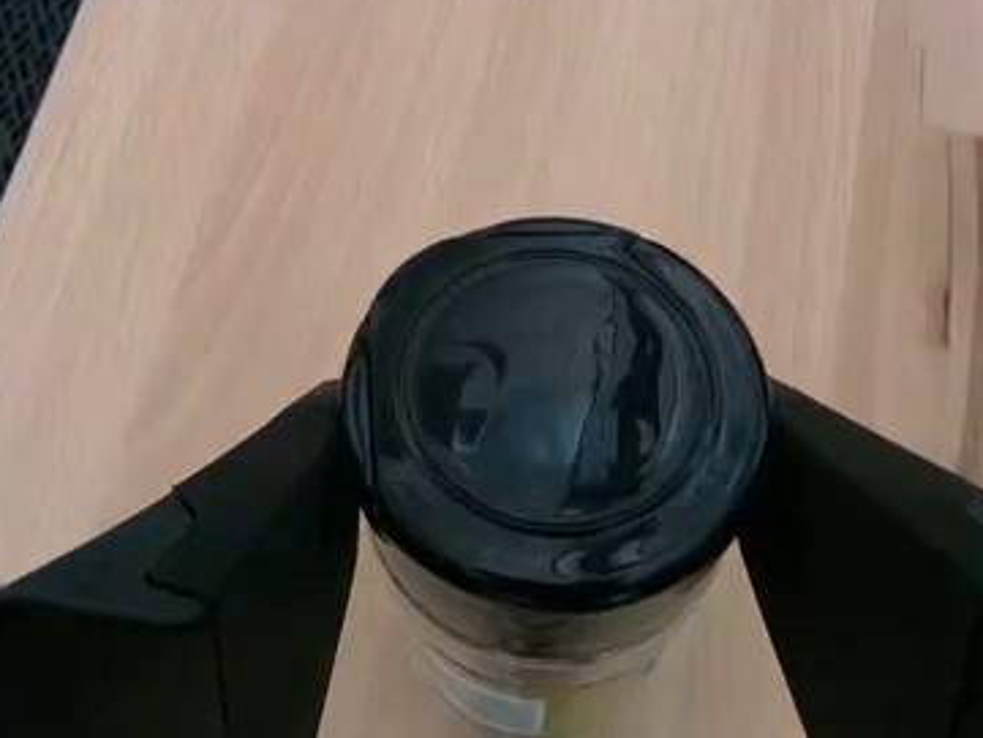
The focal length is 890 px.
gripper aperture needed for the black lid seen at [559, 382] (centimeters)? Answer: 4.3
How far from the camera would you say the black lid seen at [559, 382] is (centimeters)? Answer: 8.8
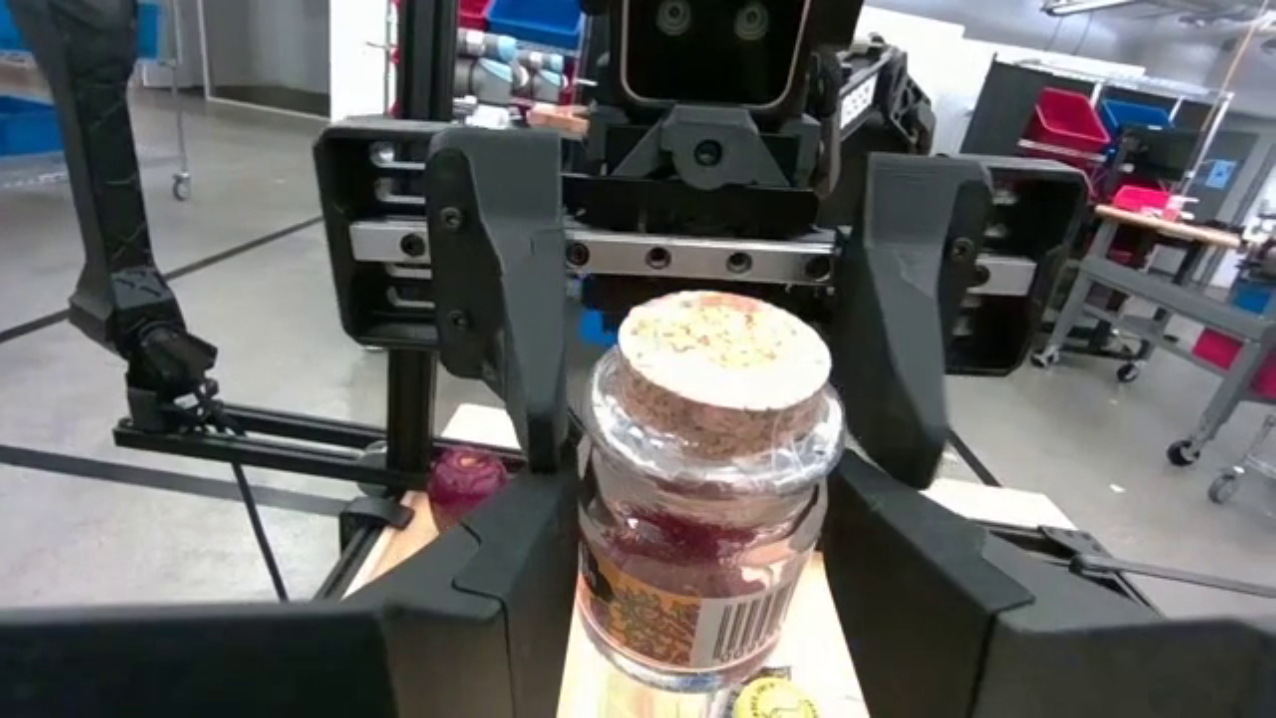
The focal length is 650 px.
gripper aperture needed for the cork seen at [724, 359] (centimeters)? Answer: 2.9
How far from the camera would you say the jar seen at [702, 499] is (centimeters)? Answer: 8.7
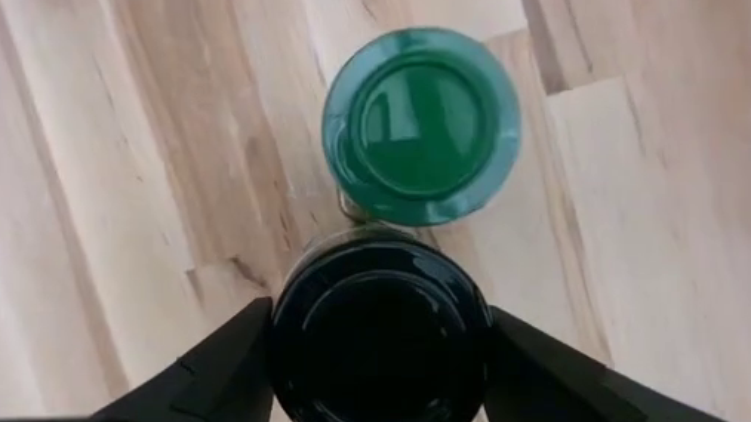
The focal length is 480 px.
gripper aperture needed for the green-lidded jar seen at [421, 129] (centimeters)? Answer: 4.4
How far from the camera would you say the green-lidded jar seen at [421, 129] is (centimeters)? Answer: 10.8
